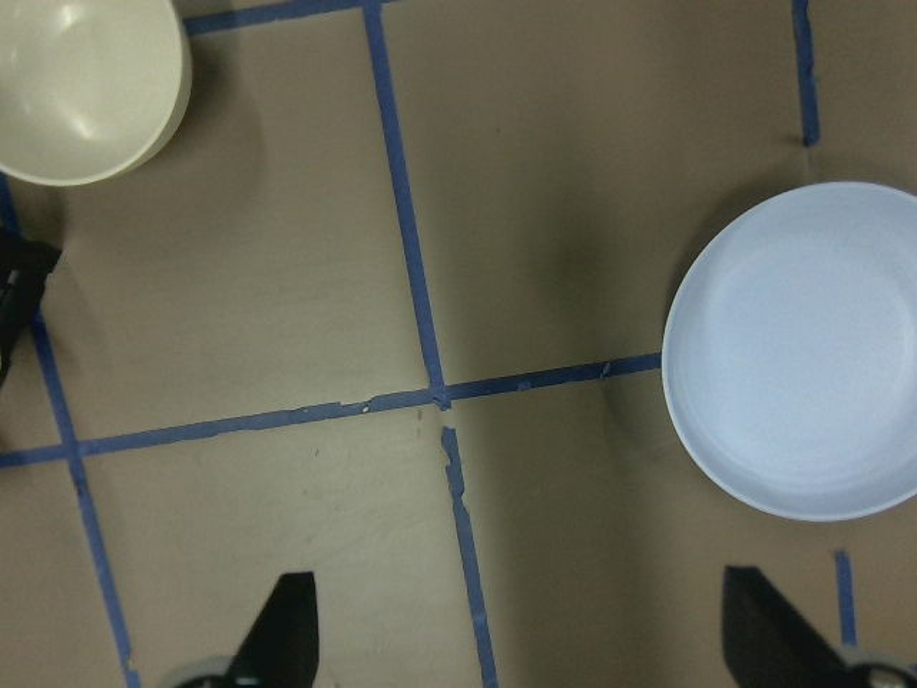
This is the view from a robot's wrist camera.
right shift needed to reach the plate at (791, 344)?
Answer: Yes
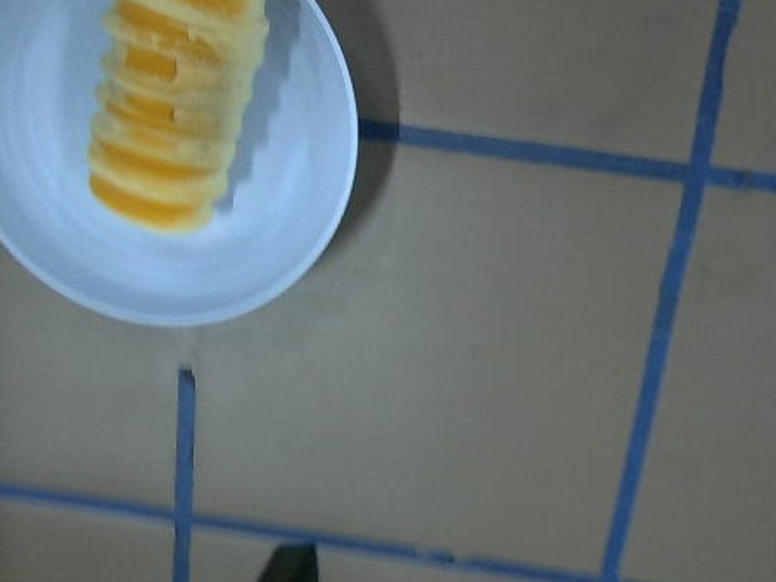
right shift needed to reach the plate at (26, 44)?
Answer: No
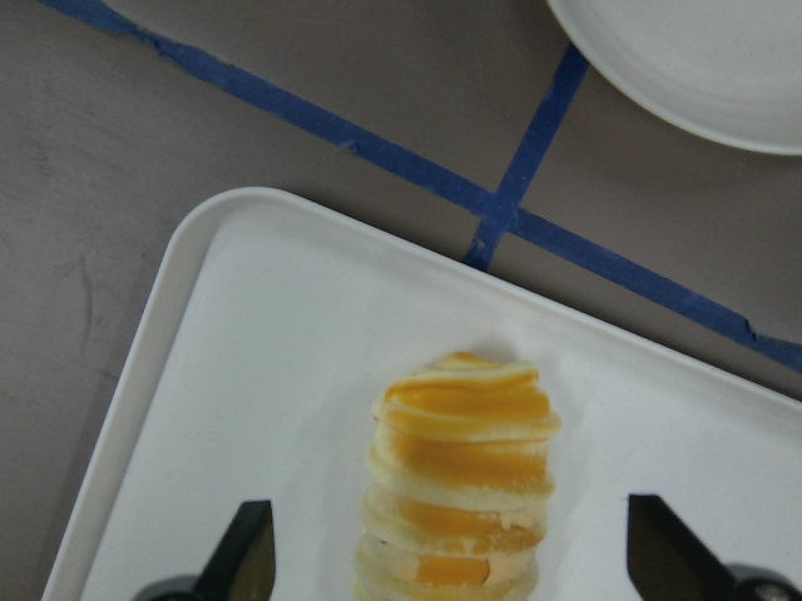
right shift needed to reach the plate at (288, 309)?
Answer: No
